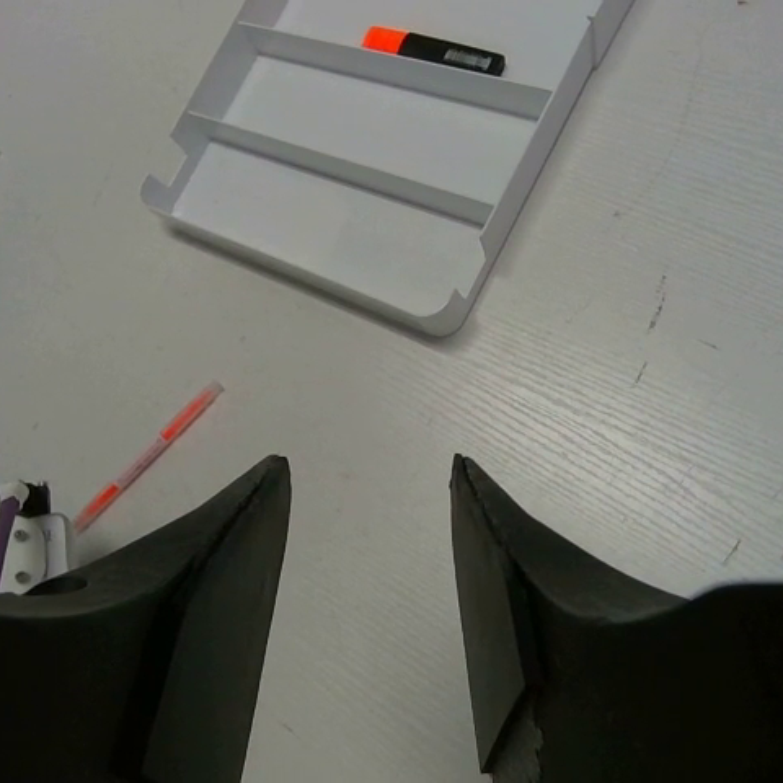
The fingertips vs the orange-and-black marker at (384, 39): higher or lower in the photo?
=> lower
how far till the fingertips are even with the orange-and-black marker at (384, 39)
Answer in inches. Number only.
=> 15.7
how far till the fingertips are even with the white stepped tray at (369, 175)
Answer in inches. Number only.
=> 12.2
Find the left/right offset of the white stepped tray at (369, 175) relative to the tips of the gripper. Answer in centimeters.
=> left by 1.4
